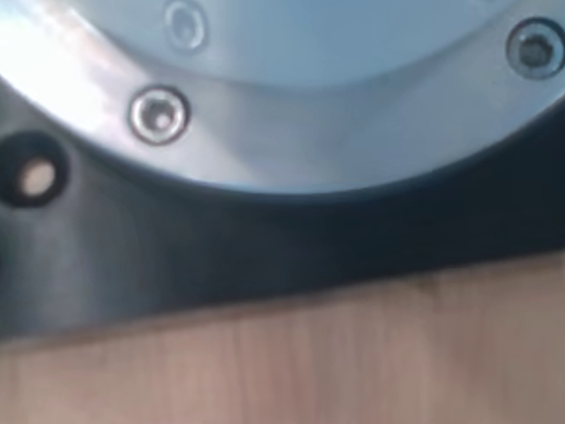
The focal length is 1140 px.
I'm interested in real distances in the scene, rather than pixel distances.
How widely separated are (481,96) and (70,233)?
0.214 feet

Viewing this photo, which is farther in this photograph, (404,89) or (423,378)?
(423,378)

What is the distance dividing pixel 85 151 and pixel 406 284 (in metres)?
0.051

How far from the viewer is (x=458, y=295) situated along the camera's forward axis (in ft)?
0.563

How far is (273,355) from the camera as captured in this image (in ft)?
0.566

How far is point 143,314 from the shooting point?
0.561ft

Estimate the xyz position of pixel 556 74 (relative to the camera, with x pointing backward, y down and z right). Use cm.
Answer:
(-15.4, -1.8, 3.6)

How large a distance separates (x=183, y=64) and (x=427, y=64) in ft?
0.093

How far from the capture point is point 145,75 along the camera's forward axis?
0.505ft

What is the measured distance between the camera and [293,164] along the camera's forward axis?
0.156 m

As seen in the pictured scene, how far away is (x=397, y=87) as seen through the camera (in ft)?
0.438

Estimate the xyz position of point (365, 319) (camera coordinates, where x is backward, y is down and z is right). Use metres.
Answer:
(-0.172, 0.016, 0.013)

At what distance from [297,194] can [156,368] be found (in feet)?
0.126

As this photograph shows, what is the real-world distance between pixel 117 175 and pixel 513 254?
2.30 inches

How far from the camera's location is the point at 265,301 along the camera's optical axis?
174mm

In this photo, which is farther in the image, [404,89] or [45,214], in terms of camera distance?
[45,214]

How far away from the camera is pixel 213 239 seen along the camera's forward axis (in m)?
0.171

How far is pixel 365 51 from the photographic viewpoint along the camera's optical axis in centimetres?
12.0

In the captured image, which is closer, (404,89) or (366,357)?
(404,89)

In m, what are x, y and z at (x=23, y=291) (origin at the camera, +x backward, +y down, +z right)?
(-0.172, 0.012, -0.039)

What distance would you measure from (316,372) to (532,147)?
0.047m
